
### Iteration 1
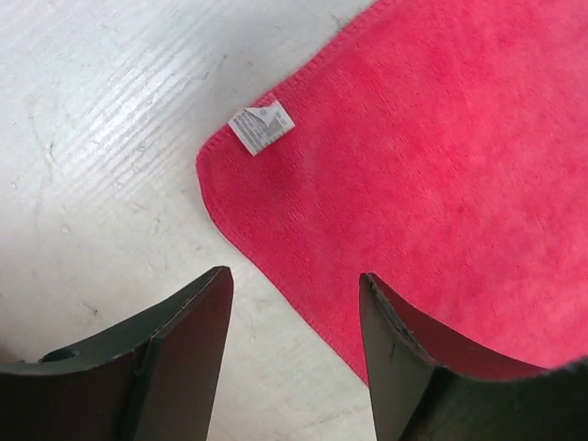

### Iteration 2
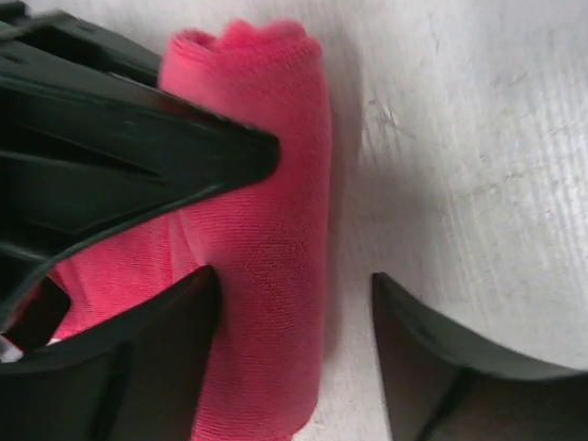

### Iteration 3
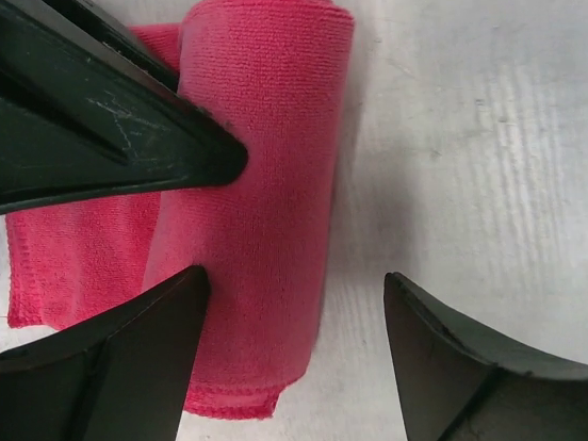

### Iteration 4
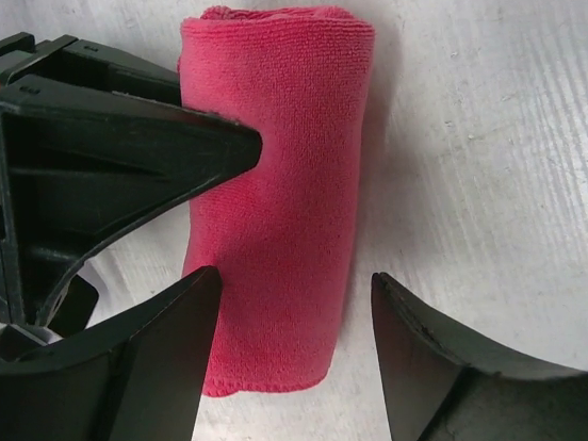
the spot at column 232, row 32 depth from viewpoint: 13.5 centimetres
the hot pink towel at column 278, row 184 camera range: 15.2 centimetres
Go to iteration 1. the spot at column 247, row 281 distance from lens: 23.1 centimetres
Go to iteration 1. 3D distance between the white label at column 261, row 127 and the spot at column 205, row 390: 12.3 centimetres
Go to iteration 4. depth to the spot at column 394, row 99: 17.4 centimetres
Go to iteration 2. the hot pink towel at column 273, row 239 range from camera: 13.9 centimetres
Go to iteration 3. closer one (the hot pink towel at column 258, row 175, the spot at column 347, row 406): The hot pink towel at column 258, row 175
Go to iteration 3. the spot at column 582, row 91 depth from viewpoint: 14.9 centimetres
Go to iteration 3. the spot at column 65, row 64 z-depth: 11.4 centimetres
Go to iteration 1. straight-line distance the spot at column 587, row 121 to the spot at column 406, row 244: 11.9 centimetres
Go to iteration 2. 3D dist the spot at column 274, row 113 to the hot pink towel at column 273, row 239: 4.0 centimetres
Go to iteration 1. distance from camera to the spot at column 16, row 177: 19.7 centimetres
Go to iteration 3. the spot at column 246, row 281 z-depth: 14.7 centimetres
